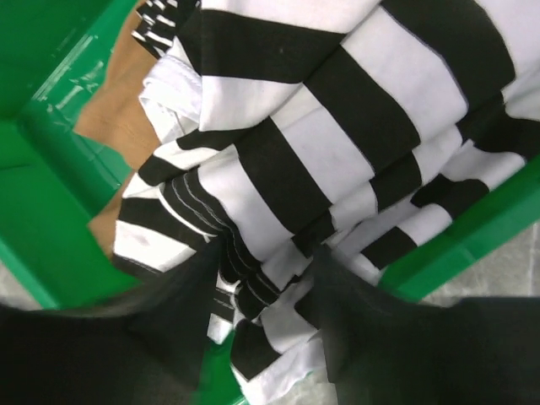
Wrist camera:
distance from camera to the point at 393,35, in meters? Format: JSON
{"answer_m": 0.109}
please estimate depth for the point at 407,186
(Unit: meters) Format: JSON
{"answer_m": 0.134}
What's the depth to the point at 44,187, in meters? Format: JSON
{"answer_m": 0.209}
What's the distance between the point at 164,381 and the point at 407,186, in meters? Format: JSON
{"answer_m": 0.109}
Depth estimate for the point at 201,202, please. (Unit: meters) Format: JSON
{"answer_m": 0.140}
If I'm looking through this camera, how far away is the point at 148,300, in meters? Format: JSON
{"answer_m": 0.076}
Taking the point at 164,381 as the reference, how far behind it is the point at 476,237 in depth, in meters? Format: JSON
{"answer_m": 0.058}
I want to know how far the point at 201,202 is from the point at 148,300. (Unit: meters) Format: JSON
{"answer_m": 0.069}
